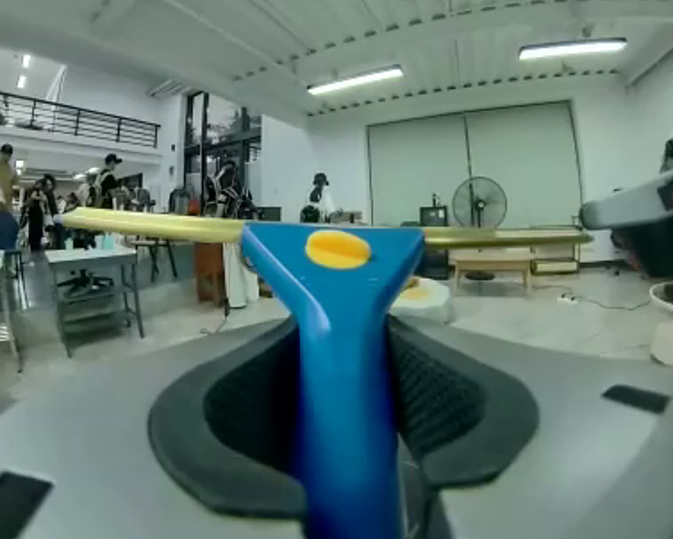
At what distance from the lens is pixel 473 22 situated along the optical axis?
158.0cm

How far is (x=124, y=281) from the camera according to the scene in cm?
224.6

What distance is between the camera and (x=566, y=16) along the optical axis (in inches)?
48.09

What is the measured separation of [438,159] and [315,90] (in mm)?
2395

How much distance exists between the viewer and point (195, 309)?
2844 millimetres

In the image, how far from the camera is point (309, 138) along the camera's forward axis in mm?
4710

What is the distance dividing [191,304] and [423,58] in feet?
13.329

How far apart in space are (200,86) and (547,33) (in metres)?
4.166

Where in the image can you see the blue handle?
(347, 459)

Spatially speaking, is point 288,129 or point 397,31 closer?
point 397,31

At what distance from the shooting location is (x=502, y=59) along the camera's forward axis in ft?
7.816

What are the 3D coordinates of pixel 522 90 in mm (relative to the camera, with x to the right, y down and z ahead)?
(2941, -2580, 3003)

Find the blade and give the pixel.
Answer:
[149,223]

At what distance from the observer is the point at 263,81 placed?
2.942 meters

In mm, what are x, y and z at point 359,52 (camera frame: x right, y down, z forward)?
(245, -2200, 2152)

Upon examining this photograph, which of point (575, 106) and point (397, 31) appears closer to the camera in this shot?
point (397, 31)

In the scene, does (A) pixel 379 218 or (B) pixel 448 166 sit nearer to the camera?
(B) pixel 448 166

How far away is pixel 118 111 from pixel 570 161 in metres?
9.197

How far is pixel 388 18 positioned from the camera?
5.735 feet
